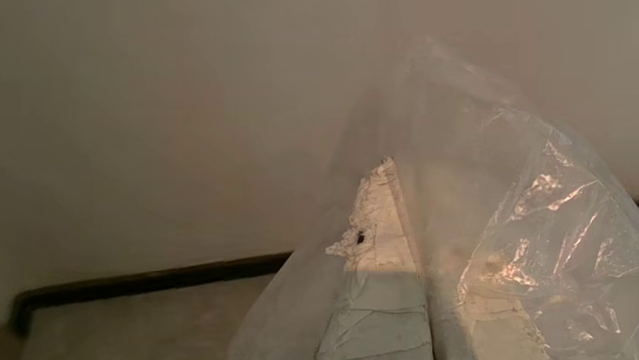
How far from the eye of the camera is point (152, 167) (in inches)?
28.04

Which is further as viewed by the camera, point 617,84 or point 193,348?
point 193,348

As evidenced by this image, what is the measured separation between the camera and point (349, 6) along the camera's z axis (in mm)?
574

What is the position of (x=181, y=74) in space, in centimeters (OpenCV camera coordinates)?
(-16.4, -12.6, 61.3)

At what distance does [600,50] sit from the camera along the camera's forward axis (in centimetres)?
64.5

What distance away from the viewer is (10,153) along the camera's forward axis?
0.671 meters

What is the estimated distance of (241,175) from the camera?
741mm

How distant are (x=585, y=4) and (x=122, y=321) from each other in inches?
33.81

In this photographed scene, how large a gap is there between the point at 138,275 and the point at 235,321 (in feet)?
0.648

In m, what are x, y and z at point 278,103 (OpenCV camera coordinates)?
(-0.053, -0.099, 0.656)

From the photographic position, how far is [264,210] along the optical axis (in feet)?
2.632

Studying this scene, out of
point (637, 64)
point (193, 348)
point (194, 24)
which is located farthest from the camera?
point (193, 348)

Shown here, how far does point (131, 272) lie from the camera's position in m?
0.879

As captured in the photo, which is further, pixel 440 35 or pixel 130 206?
pixel 130 206

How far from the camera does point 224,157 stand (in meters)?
0.714

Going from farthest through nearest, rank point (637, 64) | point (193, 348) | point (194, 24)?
point (193, 348) → point (637, 64) → point (194, 24)

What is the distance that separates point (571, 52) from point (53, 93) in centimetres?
66.2

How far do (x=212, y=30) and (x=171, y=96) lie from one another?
0.106 metres

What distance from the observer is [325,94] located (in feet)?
2.144

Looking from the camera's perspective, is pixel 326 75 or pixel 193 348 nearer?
pixel 326 75

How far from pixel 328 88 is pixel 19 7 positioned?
13.44 inches

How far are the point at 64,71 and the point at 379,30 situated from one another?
0.367m

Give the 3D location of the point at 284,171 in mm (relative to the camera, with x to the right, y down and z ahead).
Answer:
(-52, -12, 745)
